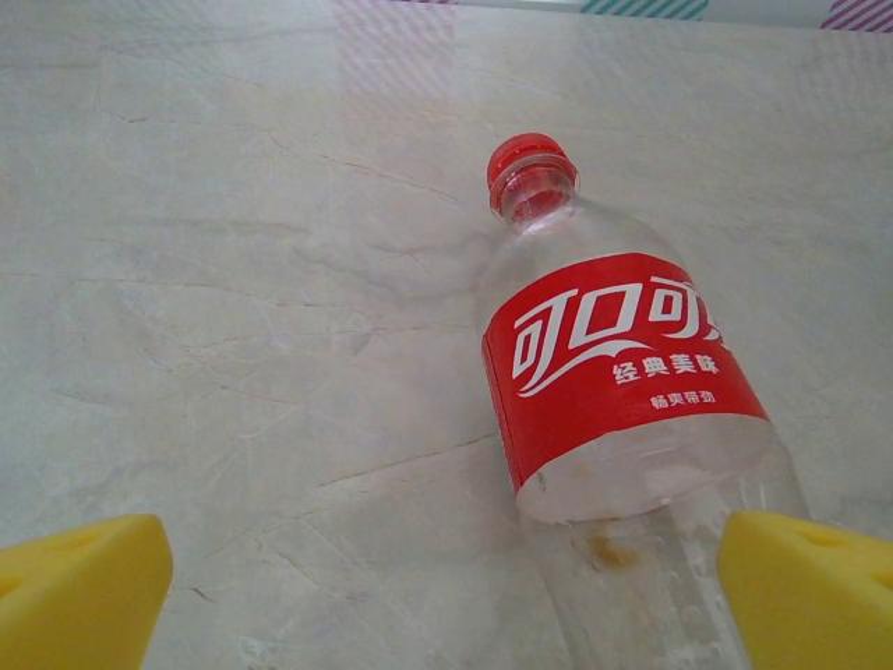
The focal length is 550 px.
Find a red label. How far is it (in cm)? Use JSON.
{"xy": [609, 345], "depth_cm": 12.1}
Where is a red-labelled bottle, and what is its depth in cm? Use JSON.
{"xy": [639, 436], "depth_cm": 11.1}
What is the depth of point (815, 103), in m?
0.31
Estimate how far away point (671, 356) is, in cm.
11.7
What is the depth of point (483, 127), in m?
0.28
